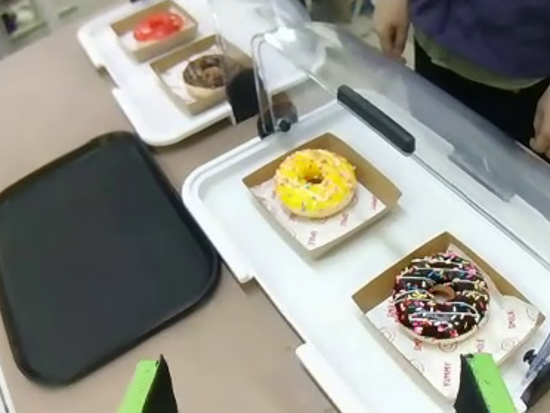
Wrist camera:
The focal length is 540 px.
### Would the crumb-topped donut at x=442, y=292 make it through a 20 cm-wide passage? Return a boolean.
True

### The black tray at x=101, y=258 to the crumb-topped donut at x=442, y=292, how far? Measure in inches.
That's roughly 15.6 in.

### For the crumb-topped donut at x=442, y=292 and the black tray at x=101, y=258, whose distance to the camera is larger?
It would be the black tray.

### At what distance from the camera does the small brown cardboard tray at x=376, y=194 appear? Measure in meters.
Roughly 0.618 m from the viewpoint.

